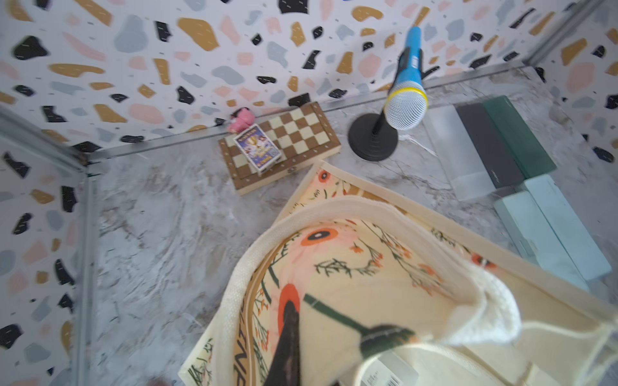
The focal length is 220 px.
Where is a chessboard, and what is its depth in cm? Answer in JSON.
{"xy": [301, 133], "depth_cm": 46.9}
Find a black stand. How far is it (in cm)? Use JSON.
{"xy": [372, 135], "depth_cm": 48.7}
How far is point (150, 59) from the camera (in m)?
0.363
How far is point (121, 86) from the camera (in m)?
0.388
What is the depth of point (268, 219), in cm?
44.2
